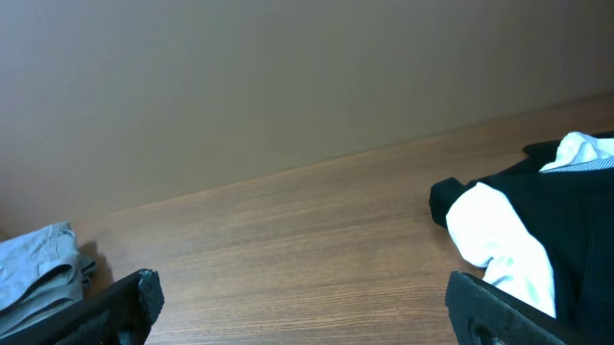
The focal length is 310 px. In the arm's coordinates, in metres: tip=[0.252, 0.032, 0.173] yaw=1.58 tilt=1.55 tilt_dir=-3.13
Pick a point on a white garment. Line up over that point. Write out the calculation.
White garment: pixel (504, 239)
Going straight down, the gripper lands: below the picture
Error right in the picture ≈ 0.142 m
Error up in the picture ≈ 0.159 m
Picture right, in the arm's axes = (cos(yaw), sin(yaw)) = (cos(1.58), sin(1.58)) = (-0.009, 1.000)
Picture up, in the arm's axes = (-sin(yaw), cos(yaw)) = (-1.000, -0.009)
Move = error right * picture right + error up * picture up = 0.142 * (-0.009, 1.000) + 0.159 * (-1.000, -0.009) = (-0.160, 0.141) m
Goal = tip + move = (0.252, 0.032) + (-0.160, 0.141) = (0.092, 0.173) m
Distance to move = sqrt((-0.160)^2 + 0.141^2) = 0.213 m
Lined up before the move (within 0.02 m)? 0.213 >= 0.02, so no
